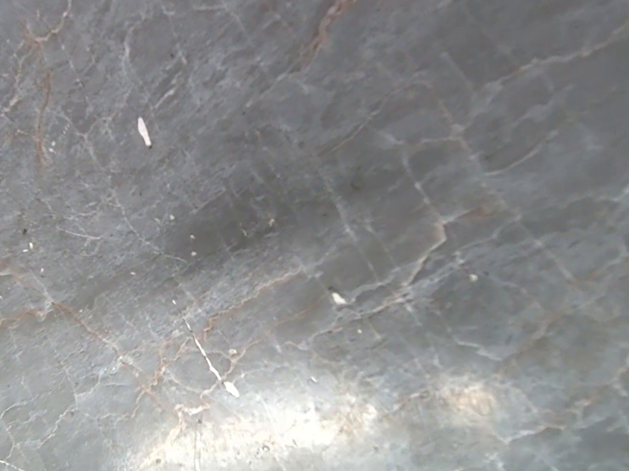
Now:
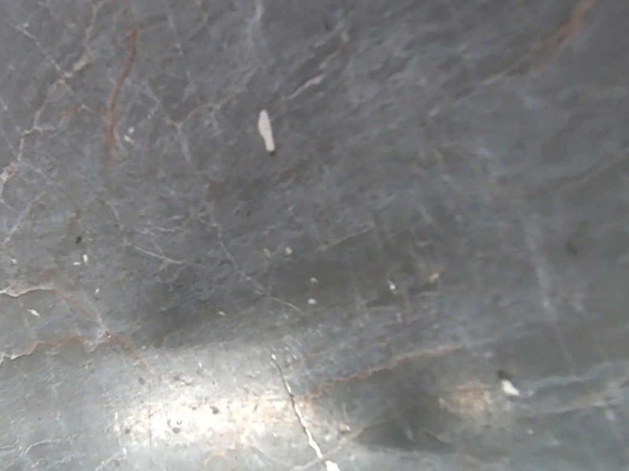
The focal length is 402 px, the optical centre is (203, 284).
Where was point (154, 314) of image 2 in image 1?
[85, 282]
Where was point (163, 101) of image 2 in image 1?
[72, 119]
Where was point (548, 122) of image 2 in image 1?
[321, 101]
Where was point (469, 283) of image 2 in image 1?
[295, 222]
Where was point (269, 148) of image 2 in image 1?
[147, 144]
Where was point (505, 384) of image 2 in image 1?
[335, 296]
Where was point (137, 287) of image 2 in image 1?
[70, 262]
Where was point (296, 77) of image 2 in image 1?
[157, 91]
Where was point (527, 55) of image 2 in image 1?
[298, 58]
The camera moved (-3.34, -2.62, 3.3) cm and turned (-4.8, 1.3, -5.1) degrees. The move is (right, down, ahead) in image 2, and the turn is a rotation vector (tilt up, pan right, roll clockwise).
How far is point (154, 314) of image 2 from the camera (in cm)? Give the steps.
Match in image 1: (85, 282)
Lens distortion: small
With the camera's turn undone = (85, 282) rotated by (4.8, -1.3, 5.1) degrees = (77, 237)
Disparity in x = 77 − 154 = -77 px
Pixels from centre = 77 − 203 = -126 px
Depth = (focal length × move right − pixels from centre × move ahead) ÷ disparity = (402 × (-3.34) − (-126) × 3.3) ÷ (-77) = (-1342.68 − (-415.8)) ÷ (-77) = -926.88 ÷ (-77) = 12.0 cm
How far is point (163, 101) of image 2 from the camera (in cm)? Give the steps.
Match in image 1: (72, 119)
Lens distortion: small, but non-square pixels can throw off triangulation
Depth by eye ≈ 10.3 cm
